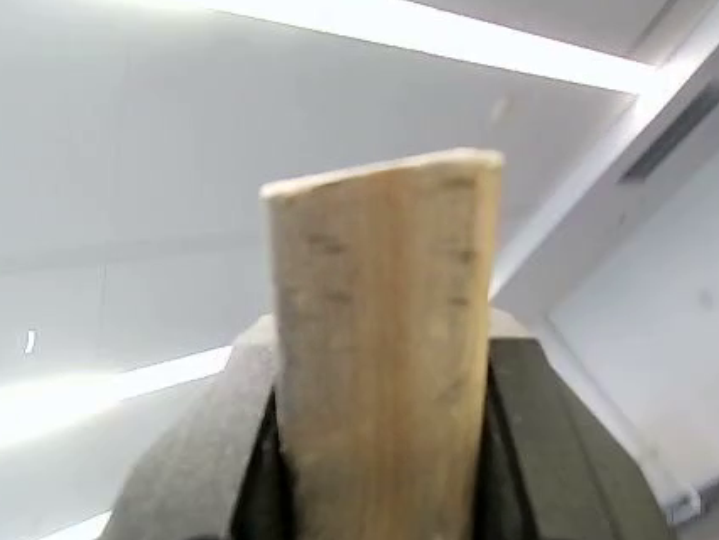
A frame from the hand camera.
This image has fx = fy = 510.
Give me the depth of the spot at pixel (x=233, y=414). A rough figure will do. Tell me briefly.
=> Maybe 0.07 meters.
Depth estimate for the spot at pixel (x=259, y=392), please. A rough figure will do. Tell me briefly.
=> The camera is 0.07 meters from the spot at pixel (x=259, y=392).
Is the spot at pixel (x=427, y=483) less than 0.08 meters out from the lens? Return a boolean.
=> True
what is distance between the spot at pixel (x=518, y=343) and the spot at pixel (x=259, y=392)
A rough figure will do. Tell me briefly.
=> I'd say 0.04 meters.
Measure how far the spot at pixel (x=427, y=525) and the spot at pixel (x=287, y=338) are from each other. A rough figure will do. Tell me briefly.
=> They're about 0.03 meters apart.
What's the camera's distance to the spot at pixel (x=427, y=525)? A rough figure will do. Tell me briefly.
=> The spot at pixel (x=427, y=525) sits about 0.07 meters away.
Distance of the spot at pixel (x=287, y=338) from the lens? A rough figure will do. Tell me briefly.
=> 0.06 meters, roughly.
